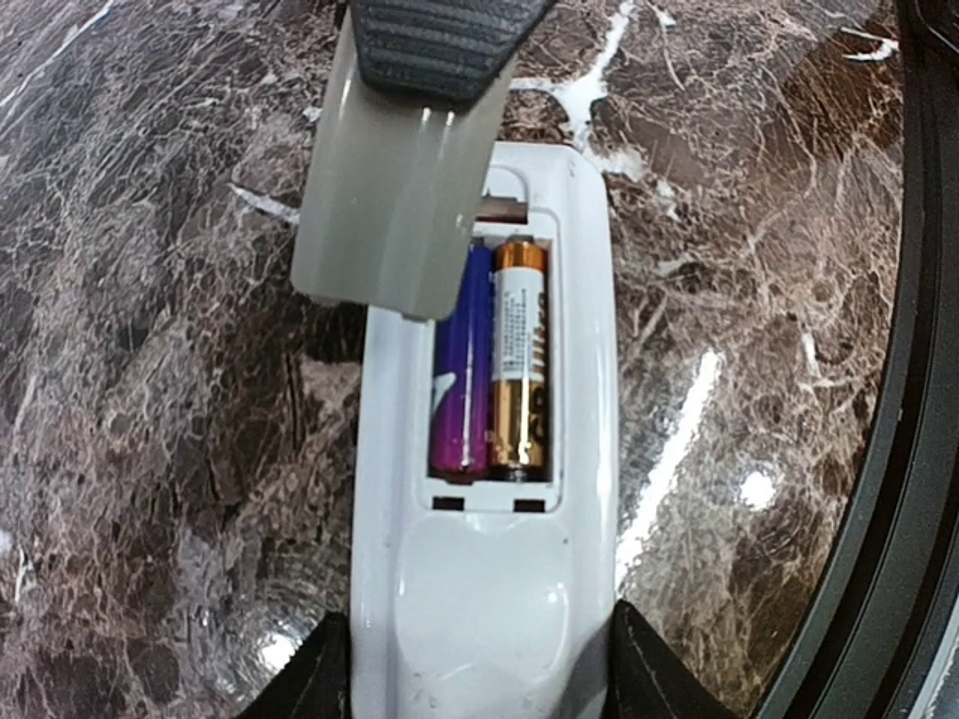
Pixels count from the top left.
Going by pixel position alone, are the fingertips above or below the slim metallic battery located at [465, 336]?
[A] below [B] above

A

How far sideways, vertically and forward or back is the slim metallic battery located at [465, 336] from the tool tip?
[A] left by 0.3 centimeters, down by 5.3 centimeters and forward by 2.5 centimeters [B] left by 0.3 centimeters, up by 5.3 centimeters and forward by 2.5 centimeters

B

